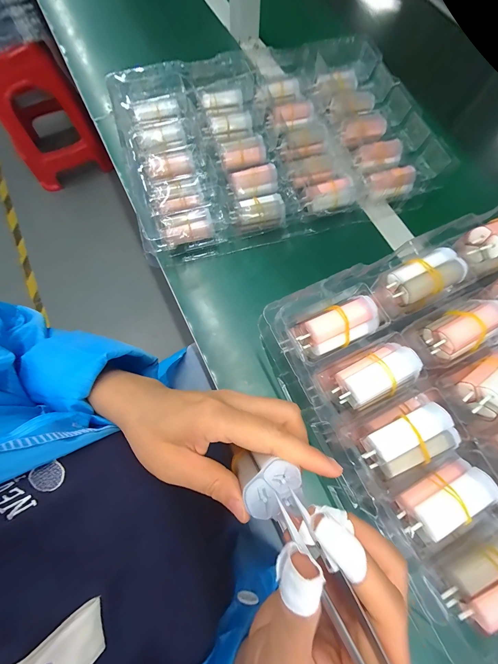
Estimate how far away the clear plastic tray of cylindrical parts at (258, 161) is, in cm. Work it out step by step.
Edges: (136, 214), (446, 143)
Real span ≈ 44.4 cm
Span in the image = √((446 − 136)² + (214 − 143)²) = 318 px
Focal length ≈ 270 px
Depth = focal length × real span / span in the image = 270 × 44.4 / 318 = 37.7 cm
